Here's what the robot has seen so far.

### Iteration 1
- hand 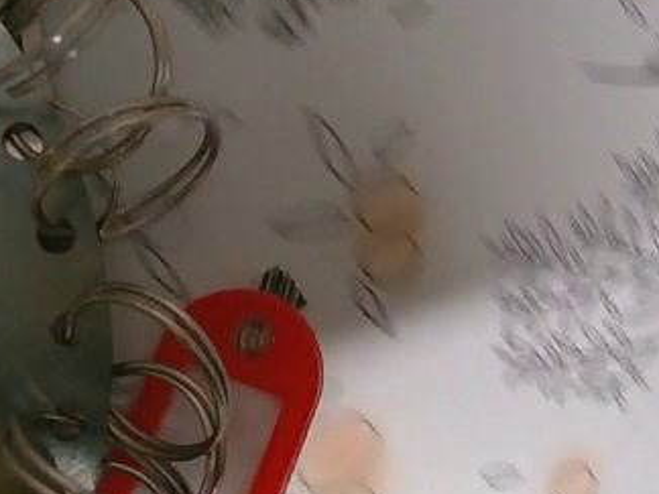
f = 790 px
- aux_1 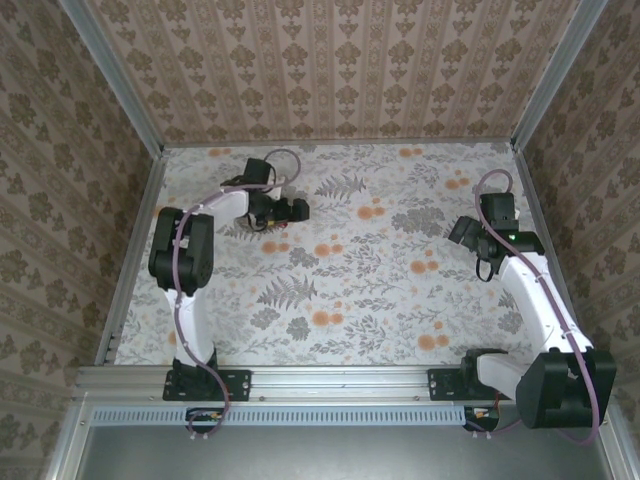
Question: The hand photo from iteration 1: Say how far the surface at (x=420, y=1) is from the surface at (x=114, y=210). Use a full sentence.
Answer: The segment joining the surface at (x=420, y=1) and the surface at (x=114, y=210) has a length of 0.052 m.


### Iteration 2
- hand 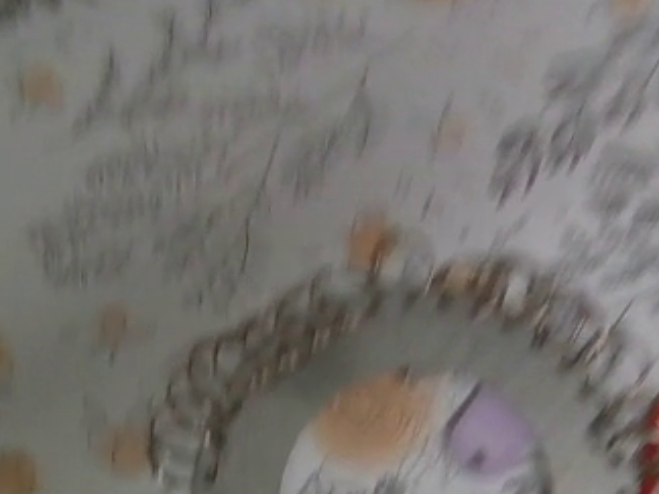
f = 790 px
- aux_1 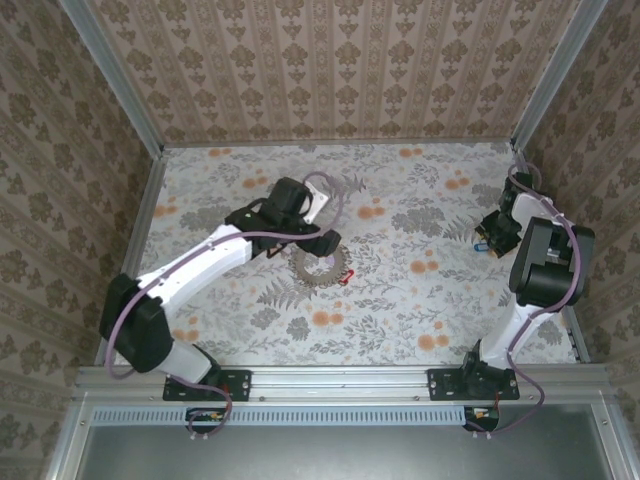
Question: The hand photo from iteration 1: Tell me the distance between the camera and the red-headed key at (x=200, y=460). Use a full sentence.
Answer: The depth of the red-headed key at (x=200, y=460) is 0.104 m.


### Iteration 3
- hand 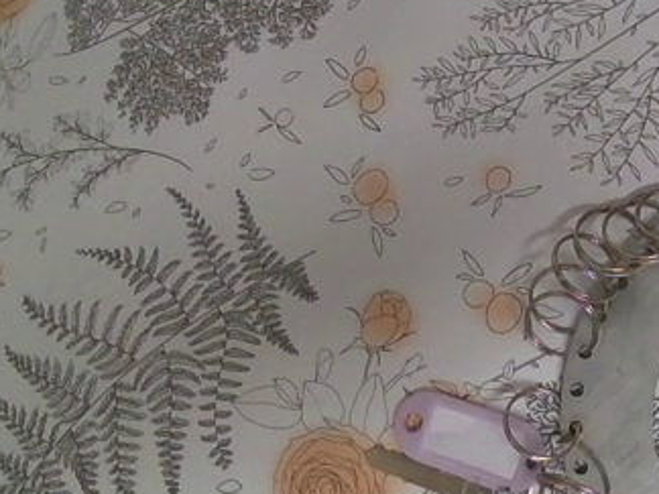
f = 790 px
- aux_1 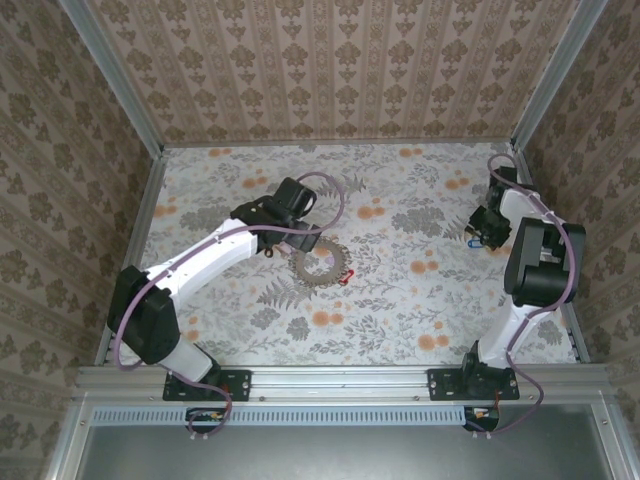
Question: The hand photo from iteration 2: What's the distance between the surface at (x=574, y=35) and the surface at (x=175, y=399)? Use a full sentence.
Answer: From the surface at (x=574, y=35) to the surface at (x=175, y=399) it is 0.192 m.

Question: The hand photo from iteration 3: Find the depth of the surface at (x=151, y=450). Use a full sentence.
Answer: The distance from the camera to the surface at (x=151, y=450) is 0.286 m.

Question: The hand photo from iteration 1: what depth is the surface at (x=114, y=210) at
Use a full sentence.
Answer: The z-distance from the camera to the surface at (x=114, y=210) is 0.106 m.

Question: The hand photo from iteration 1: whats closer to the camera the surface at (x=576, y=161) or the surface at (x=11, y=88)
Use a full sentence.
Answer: Of the surface at (x=576, y=161) and the surface at (x=11, y=88), nearest the camera position is the surface at (x=11, y=88).

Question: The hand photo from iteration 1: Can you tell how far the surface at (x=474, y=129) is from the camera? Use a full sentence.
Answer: The distance between the lens and the surface at (x=474, y=129) is 0.120 m.

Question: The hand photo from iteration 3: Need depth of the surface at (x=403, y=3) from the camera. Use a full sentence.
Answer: The z-distance from the camera to the surface at (x=403, y=3) is 0.269 m.

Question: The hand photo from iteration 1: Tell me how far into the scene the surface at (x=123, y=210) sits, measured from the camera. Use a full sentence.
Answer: The z-distance from the camera to the surface at (x=123, y=210) is 0.107 m.

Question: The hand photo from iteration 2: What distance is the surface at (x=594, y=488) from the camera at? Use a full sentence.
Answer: The z-distance from the camera to the surface at (x=594, y=488) is 0.247 m.

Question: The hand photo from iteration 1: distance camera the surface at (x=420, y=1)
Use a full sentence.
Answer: Relative to the camera, the surface at (x=420, y=1) sits at a depth of 0.116 m.

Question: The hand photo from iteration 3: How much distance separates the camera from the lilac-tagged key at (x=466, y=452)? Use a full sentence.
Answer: Relative to the camera, the lilac-tagged key at (x=466, y=452) sits at a depth of 0.238 m.

